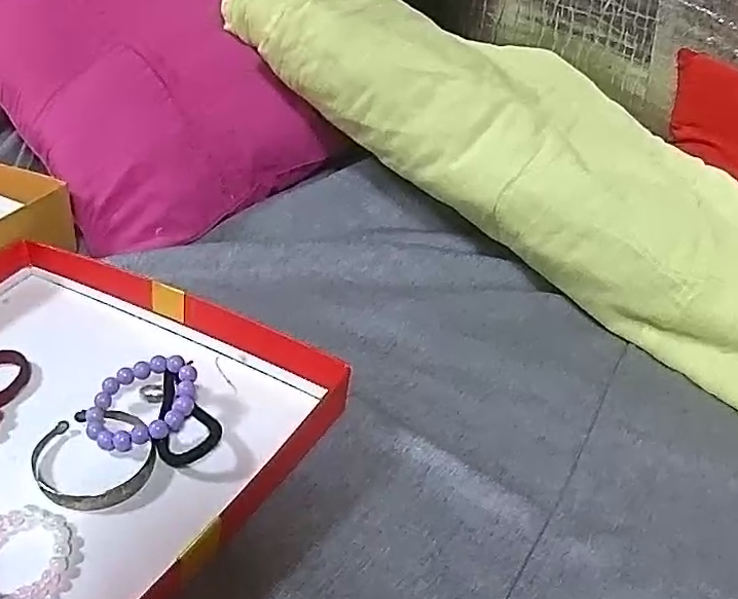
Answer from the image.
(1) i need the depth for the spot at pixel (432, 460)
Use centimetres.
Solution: About 31.9 cm.
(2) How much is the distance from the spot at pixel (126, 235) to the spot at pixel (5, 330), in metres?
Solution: About 0.124 m.
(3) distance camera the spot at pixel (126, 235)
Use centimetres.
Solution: About 44.9 cm.
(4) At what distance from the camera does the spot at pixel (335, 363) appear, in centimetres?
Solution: About 31.8 cm.
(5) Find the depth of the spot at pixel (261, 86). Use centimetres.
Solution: About 52.8 cm.
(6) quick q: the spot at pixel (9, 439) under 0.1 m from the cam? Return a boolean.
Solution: False
